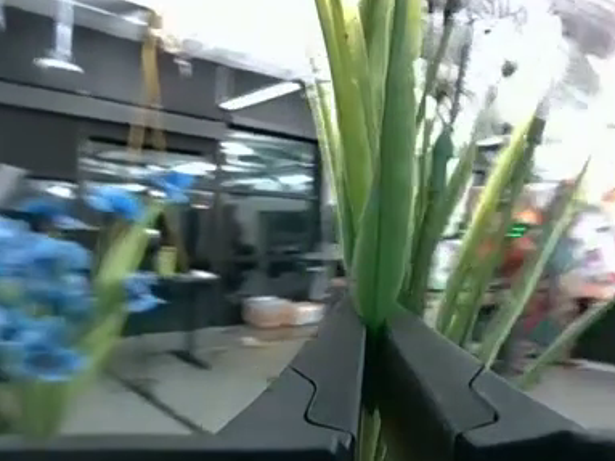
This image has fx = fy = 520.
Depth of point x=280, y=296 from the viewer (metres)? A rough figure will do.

Somewhere near 5.42 m.

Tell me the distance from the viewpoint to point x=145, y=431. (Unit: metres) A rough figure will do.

Around 2.91 m.

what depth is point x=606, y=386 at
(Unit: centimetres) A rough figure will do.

Approximately 383 cm.

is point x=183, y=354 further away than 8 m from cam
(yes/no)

no

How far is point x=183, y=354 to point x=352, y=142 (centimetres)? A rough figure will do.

Close to 460 cm.

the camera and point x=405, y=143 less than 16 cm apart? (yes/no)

yes

